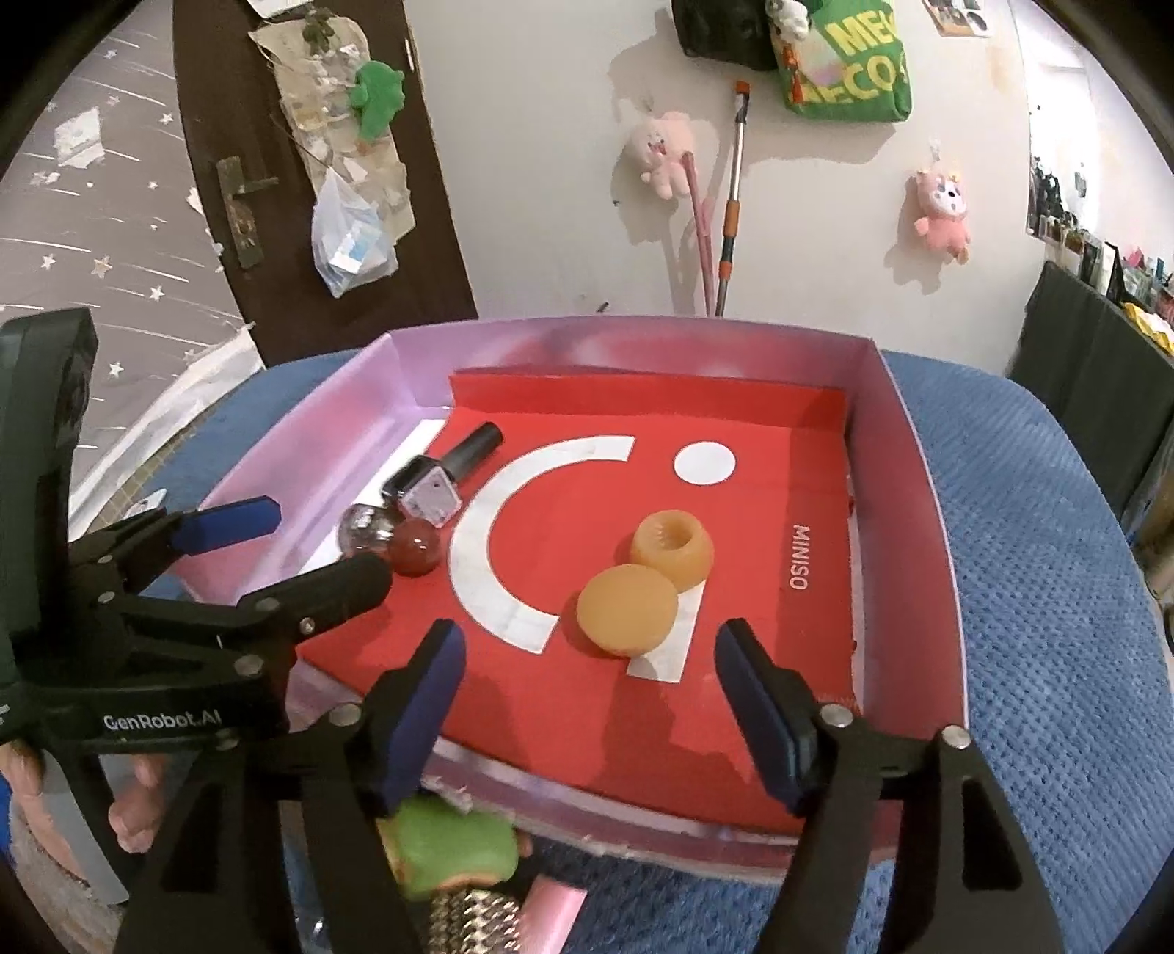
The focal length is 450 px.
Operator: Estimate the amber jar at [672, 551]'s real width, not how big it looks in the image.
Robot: 3.5 cm
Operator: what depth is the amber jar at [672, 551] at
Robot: 17.7 cm
